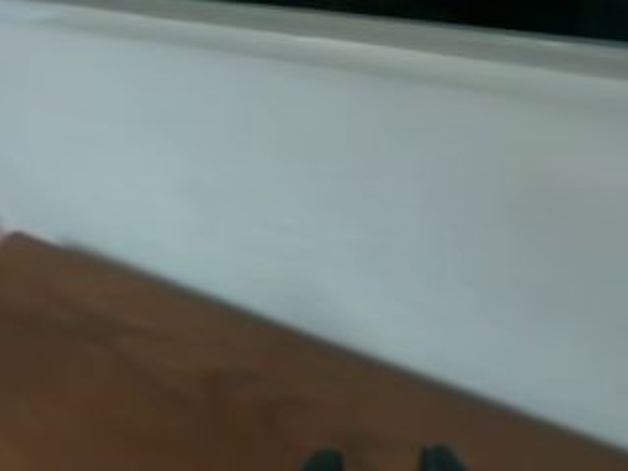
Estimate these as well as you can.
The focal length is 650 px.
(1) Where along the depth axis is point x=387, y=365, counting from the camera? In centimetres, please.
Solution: 74.4 centimetres
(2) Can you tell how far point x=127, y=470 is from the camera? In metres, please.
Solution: 0.708 metres
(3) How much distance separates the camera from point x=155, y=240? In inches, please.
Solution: 35.5 inches
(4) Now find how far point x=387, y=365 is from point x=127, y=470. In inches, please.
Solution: 12.1 inches
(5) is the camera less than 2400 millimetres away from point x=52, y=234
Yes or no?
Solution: Yes
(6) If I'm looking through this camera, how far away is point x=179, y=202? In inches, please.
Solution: 31.9 inches
